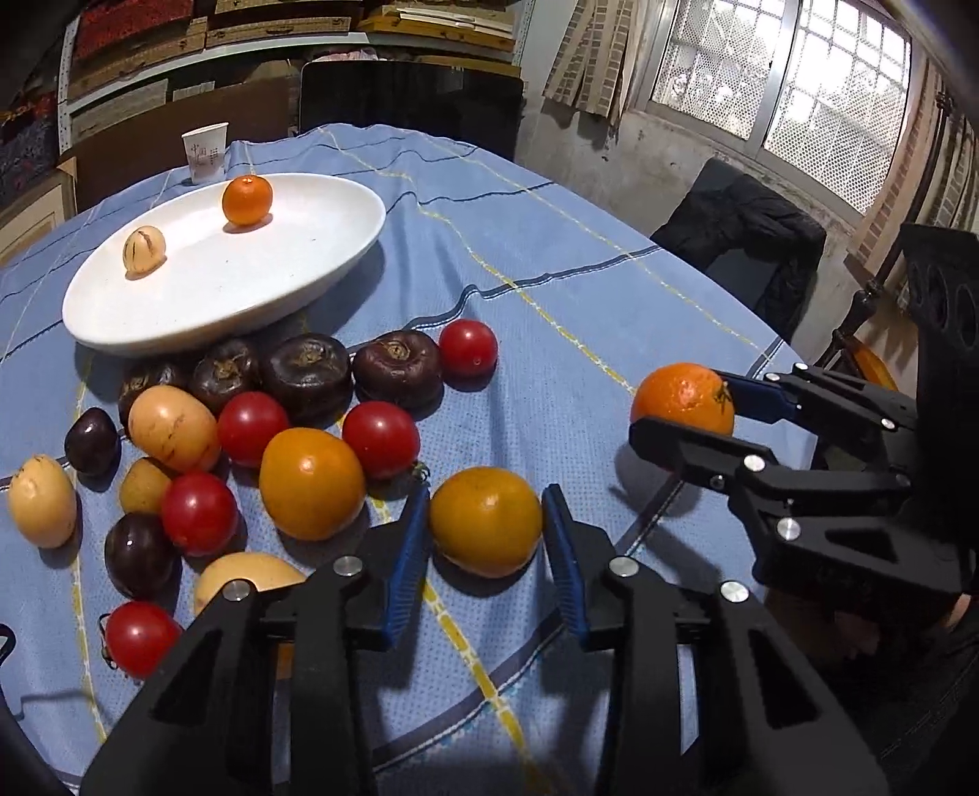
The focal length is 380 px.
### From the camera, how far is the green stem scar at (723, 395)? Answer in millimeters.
125 millimeters.

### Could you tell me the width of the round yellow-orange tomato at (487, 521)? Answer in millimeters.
Somewhere near 36 millimeters.

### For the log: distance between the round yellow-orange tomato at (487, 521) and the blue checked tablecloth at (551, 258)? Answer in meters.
Just about 0.257 meters.

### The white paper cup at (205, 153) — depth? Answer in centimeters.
Its depth is about 32.5 centimeters.

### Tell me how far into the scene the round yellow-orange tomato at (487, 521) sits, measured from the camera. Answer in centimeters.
10.6 centimeters from the camera.

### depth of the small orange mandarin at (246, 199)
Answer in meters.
About 0.227 meters.

